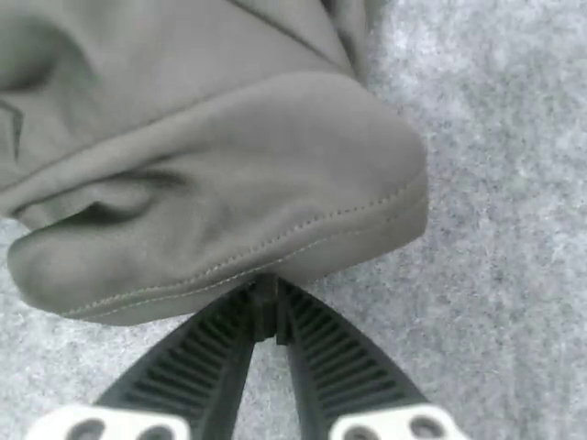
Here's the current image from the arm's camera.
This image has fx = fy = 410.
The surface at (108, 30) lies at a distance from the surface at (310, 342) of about 12.0 centimetres.
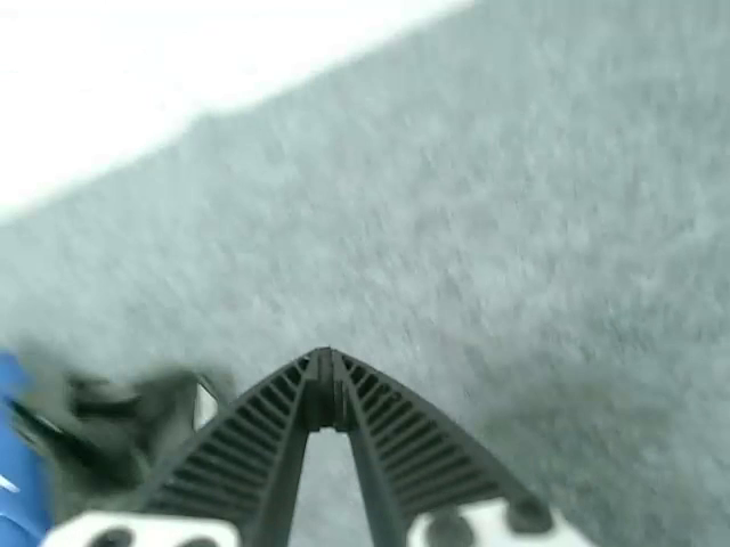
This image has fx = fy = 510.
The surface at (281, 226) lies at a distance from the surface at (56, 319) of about 17.9 centimetres.
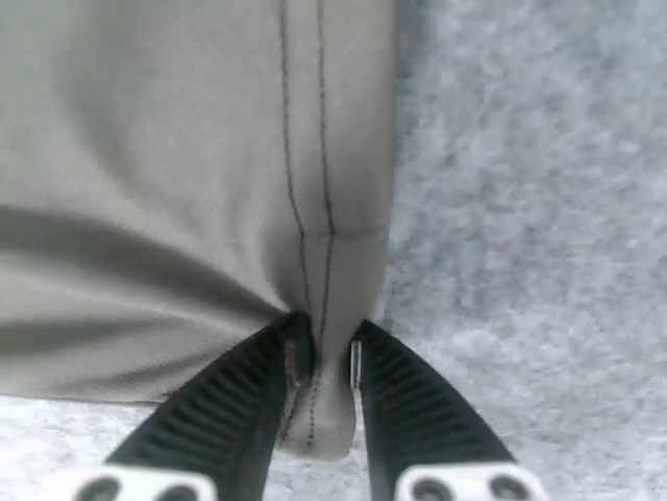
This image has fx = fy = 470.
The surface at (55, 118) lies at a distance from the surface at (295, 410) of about 8.9 centimetres.
